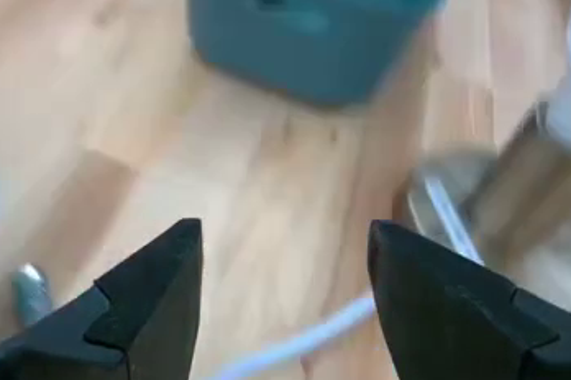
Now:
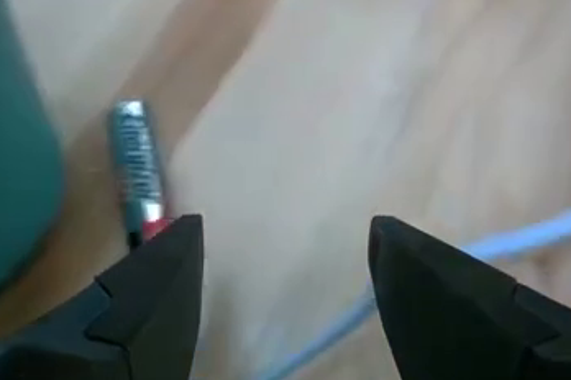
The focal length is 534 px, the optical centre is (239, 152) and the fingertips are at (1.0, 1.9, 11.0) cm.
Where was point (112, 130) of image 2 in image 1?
[17, 292]
